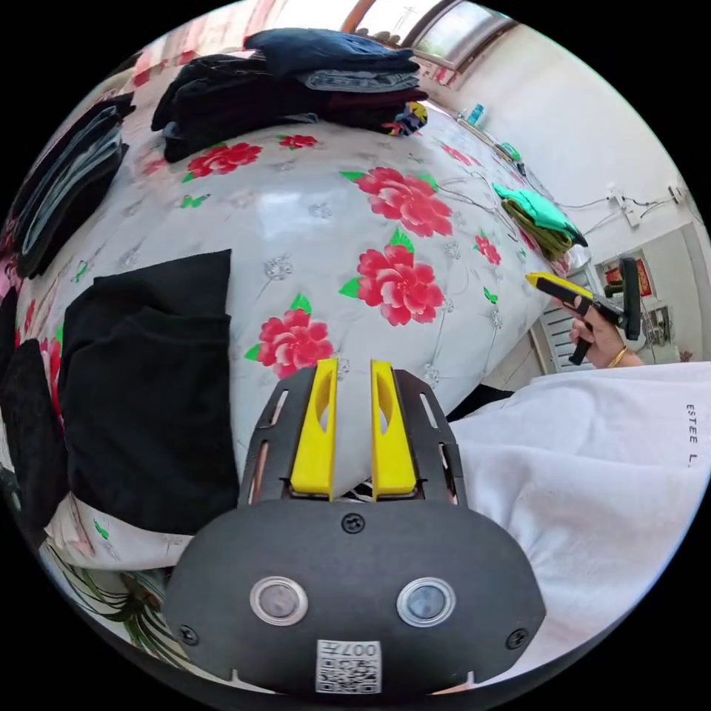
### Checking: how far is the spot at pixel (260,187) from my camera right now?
26.9 centimeters

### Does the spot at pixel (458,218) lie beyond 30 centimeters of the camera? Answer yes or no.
yes

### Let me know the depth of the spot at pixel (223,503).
18.6 centimeters

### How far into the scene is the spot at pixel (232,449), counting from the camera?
20.7 centimeters

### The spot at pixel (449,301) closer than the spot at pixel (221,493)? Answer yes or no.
no

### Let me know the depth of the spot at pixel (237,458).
20.6 centimeters

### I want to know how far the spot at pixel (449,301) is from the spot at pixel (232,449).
38.9 centimeters

